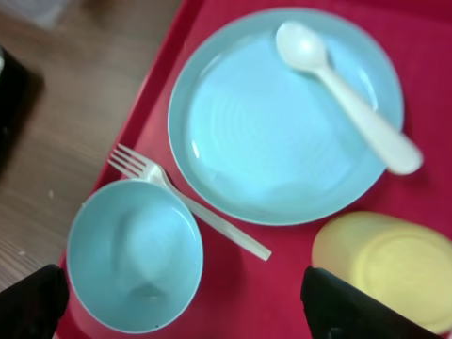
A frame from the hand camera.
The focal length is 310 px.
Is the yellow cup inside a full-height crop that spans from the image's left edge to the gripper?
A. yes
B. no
B
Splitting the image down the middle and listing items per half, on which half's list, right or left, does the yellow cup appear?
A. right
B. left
A
